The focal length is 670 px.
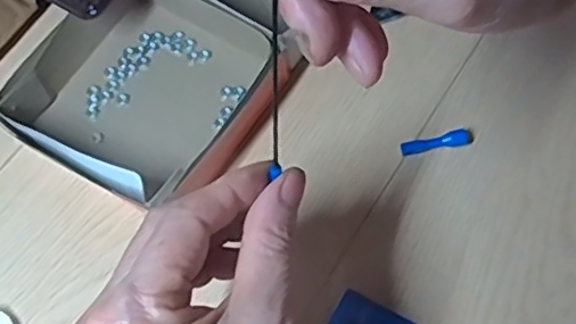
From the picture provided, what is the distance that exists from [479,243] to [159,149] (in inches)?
7.43

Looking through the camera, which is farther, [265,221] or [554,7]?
[265,221]

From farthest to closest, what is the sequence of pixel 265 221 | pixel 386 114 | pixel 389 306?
pixel 386 114 → pixel 389 306 → pixel 265 221

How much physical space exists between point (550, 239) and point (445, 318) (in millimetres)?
73

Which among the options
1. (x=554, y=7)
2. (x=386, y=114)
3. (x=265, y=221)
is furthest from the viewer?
(x=386, y=114)

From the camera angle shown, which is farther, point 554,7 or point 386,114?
point 386,114

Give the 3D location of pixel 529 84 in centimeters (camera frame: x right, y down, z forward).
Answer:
(14.2, -4.5, 37.5)

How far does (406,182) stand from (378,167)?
0.018m

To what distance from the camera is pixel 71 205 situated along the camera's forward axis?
389 mm

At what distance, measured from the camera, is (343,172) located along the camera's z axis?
1.234 ft

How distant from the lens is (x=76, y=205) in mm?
388

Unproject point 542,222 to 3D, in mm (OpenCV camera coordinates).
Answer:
(141, 34, 355)

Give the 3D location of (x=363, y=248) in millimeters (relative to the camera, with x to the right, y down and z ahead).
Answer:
(41, 47, 358)

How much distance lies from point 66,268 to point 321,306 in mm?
141

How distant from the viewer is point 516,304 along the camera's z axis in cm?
34.1

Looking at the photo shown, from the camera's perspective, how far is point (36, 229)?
38.7 cm

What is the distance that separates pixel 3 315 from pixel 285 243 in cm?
18.0

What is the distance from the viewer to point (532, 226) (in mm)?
355

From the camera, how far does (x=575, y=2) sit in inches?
8.62

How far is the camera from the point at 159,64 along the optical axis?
0.415 meters

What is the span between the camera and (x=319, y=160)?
38.1cm

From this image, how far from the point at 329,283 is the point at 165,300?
13.4cm
